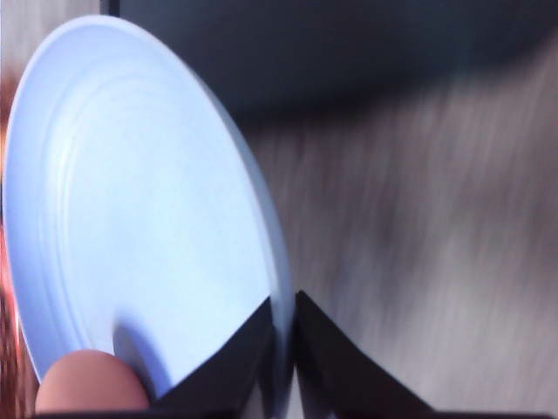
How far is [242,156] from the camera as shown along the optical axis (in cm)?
9.5

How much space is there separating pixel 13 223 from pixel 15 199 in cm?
1.4

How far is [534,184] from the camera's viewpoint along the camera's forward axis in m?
0.13

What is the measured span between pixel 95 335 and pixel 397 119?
185 mm

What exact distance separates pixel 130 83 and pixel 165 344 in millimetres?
109

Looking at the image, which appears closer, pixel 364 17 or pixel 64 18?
pixel 364 17

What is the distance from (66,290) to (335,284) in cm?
15.1

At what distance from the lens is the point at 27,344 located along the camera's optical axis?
211 mm

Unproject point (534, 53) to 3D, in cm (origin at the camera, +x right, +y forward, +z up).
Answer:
(8.0, 12.7, 5.0)

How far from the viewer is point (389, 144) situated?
0.520 feet

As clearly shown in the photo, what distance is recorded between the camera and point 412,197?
0.15 meters

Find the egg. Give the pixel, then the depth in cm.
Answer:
(91, 394), 16.9 cm

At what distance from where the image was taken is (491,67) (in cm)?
13.0

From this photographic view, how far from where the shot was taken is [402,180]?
0.16m

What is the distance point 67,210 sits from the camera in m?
0.21

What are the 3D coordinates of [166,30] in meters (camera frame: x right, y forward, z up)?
(-0.071, 0.237, 0.106)

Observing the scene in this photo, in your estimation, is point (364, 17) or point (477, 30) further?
point (364, 17)

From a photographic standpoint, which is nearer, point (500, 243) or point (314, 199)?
point (500, 243)
